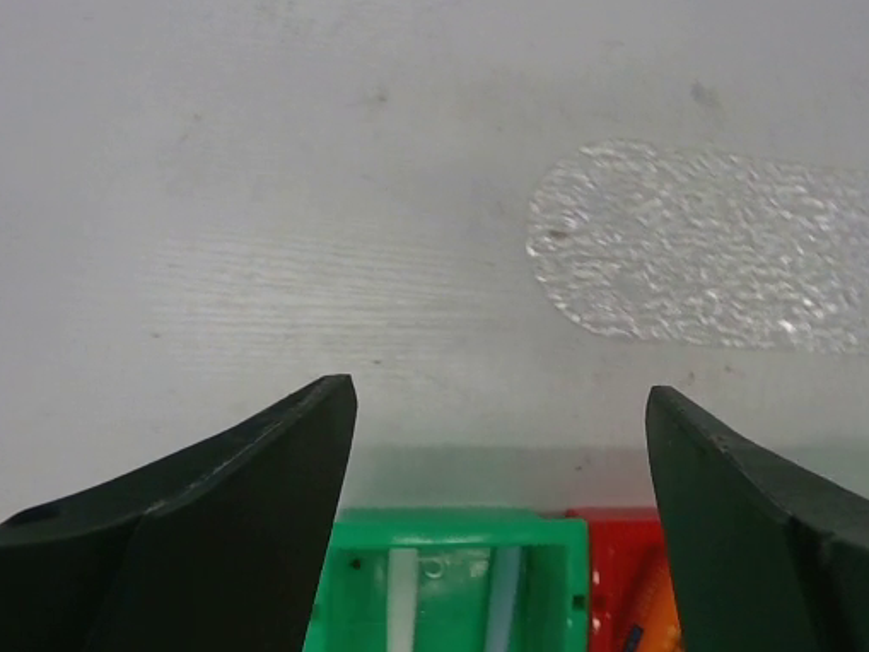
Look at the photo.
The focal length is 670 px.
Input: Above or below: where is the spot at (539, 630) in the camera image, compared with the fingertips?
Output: below
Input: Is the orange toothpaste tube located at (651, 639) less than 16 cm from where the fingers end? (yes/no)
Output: no
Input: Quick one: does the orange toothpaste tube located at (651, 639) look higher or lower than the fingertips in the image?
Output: lower
